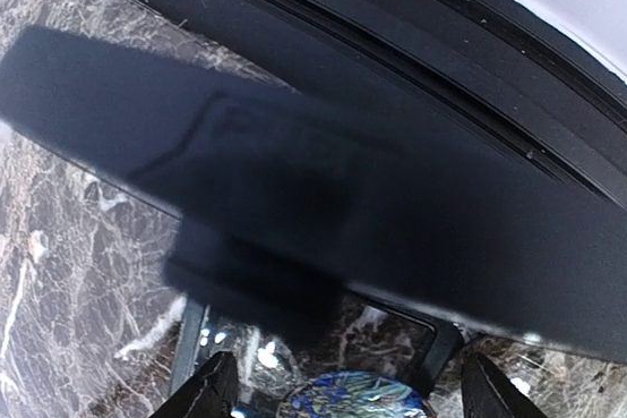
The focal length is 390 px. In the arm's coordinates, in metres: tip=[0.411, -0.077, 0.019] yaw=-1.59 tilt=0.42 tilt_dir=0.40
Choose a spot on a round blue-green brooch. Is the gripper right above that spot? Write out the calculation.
Round blue-green brooch: pixel (359, 417)
Where the gripper would land: (349, 374)
Gap right in the image ≈ 0.004 m
Gap up in the image ≈ -0.008 m
Image right, in the arm's axes = (cos(yaw), sin(yaw)) = (cos(-1.59), sin(-1.59)) = (-0.019, -1.000)
Image up, in the arm's axes = (-sin(yaw), cos(yaw)) = (1.000, -0.019)
Move = gap right · image right + gap up · image up = 0.004 · (-0.019, -1.000) + (-0.008) · (1.000, -0.019) = (-0.008, -0.004) m
New position = tip + move = (0.411, -0.077) + (-0.008, -0.004) = (0.403, -0.081) m
Distance to move = √((-0.008)² + (-0.004)²) = 0.009 m
Lined up (within 0.02 m)? 0.009 < 0.02, so yes
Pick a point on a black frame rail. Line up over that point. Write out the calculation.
Black frame rail: pixel (370, 66)
Where the gripper would land: (349, 374)
Gap right in the image ≈ 0.002 m
Gap up in the image ≈ 0.083 m
Image right, in the arm's axes = (cos(yaw), sin(yaw)) = (cos(-1.59), sin(-1.59)) = (-0.019, -1.000)
Image up, in the arm's axes = (-sin(yaw), cos(yaw)) = (1.000, -0.019)
Move = gap right · image right + gap up · image up = 0.002 · (-0.019, -1.000) + 0.083 · (1.000, -0.019) = (0.083, -0.004) m
New position = tip + move = (0.411, -0.077) + (0.083, -0.004) = (0.494, -0.081) m
Distance to move = √(0.083² + (-0.004)²) = 0.083 m
Lined up before the move (within 0.02 m)? 0.083 ≥ 0.02, so no
